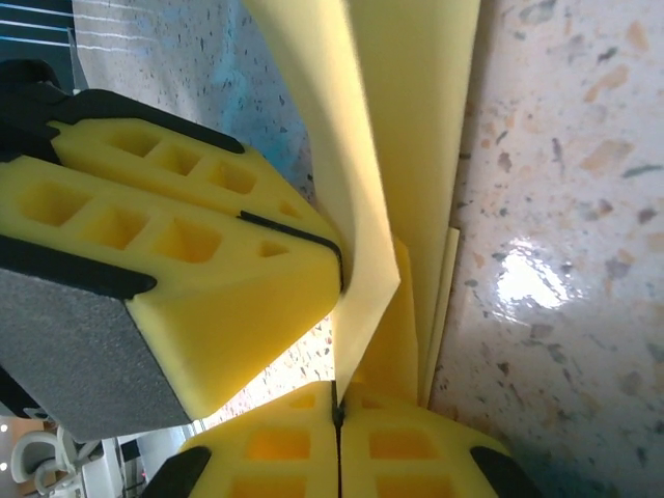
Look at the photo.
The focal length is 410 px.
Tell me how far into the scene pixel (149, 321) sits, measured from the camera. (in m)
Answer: It's 0.06 m away.
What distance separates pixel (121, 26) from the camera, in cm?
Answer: The camera is 25 cm from pixel (121, 26).
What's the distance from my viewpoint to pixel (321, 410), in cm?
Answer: 8 cm.
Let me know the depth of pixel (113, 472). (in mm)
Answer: 812 mm from the camera.
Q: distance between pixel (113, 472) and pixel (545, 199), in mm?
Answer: Estimated: 1000 mm.
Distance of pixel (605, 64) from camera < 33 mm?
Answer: Nope
